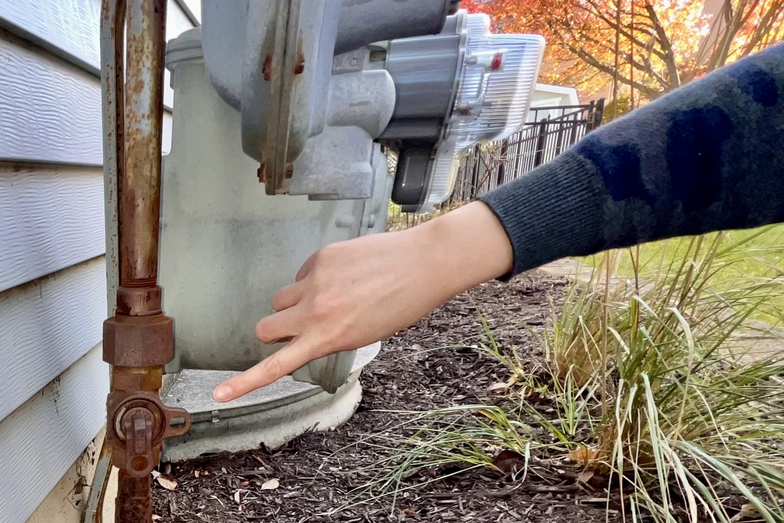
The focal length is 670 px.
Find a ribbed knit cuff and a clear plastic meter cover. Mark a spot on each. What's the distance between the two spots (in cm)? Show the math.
Ribbed knit cuff: pixel (551, 212), depth ≈ 39.4 cm
Clear plastic meter cover: pixel (485, 100), depth ≈ 48.4 cm
Gap across the image ≈ 9.0 cm
Depth gap = 48.4 - 39.4 = 9.0 cm
Straight-line distance = √(gap across the image² + depth gap²) = √(9.0² + 9.0²) = 12.7 cm
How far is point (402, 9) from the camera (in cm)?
38.4
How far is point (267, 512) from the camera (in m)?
0.712
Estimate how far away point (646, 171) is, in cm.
38.5
